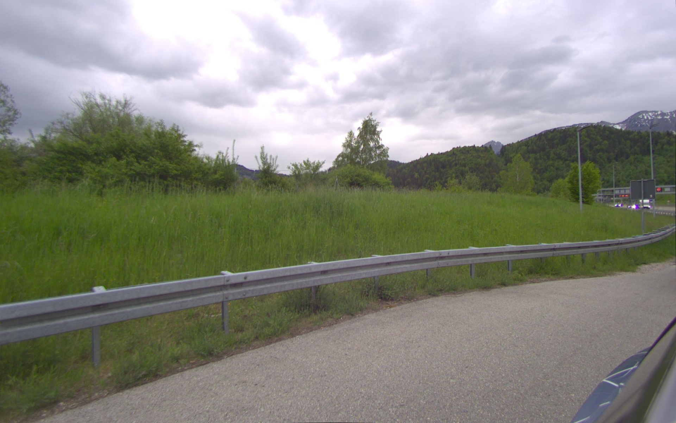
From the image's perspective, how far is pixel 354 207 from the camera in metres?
11.0

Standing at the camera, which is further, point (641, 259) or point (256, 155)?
point (256, 155)

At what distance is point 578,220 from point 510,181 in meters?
45.9

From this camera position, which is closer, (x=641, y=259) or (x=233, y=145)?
(x=641, y=259)

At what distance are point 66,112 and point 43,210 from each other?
7.57m

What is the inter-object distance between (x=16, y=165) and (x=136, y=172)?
3.74m

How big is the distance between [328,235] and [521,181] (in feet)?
193

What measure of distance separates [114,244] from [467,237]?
9.21 m

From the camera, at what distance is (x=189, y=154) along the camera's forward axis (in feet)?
47.2

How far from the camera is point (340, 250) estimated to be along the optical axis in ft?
27.6

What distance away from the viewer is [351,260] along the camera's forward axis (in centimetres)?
815

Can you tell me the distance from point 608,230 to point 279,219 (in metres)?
15.3

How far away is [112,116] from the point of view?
13817mm

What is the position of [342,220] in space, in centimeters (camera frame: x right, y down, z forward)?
(25, 36, 979)

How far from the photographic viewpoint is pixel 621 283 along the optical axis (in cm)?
728

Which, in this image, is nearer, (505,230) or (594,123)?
(505,230)

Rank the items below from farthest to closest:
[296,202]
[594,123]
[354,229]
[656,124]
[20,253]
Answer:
[656,124] → [594,123] → [296,202] → [354,229] → [20,253]

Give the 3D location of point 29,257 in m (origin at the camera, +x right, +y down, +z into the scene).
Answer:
(-4.33, 0.69, 4.98)

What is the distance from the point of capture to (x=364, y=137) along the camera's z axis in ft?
142

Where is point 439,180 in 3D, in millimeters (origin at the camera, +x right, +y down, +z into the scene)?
(12648, -3141, 41860)

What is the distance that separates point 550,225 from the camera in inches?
577

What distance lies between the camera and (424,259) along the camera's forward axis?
245 inches

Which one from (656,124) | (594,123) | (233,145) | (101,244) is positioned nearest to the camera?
(101,244)
